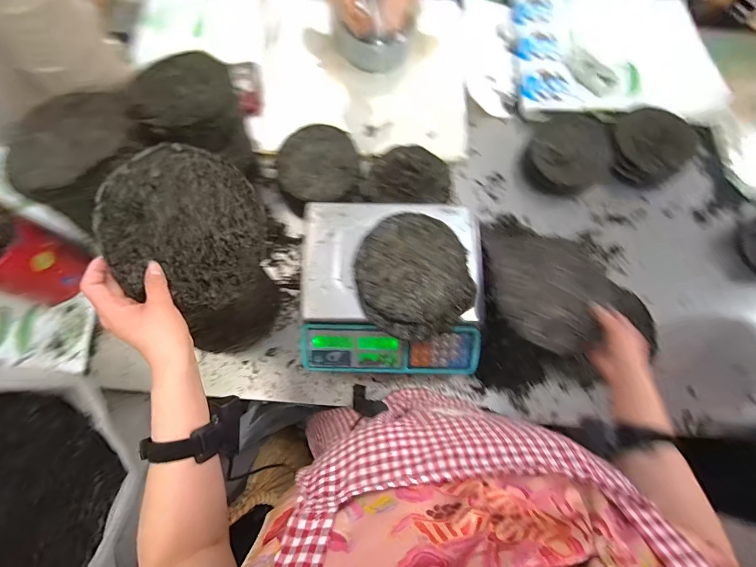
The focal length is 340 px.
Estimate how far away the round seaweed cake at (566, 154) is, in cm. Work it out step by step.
Endpoints: (521, 157), (613, 157)
Physical size ≈ 23.1 cm
Size in pixels = 613 - 521 = 92 px
Depth = focal length * physical size / size in pixels = 340 * 23.1 / 92 = 85.4 cm
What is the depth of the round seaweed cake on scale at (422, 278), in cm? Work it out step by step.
Endpoints: (412, 213), (412, 343)
Physical size ≈ 23.0 cm
Size in pixels = 343 - 213 = 130 px
Depth = focal length * physical size / size in pixels = 340 * 23.0 / 130 = 60.2 cm
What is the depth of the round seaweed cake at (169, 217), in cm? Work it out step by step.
Endpoints: (93, 226), (267, 226)
Physical size ≈ 21.6 cm
Size in pixels = 267 - 93 = 174 px
Depth = focal length * physical size / size in pixels = 340 * 21.6 / 174 = 42.2 cm
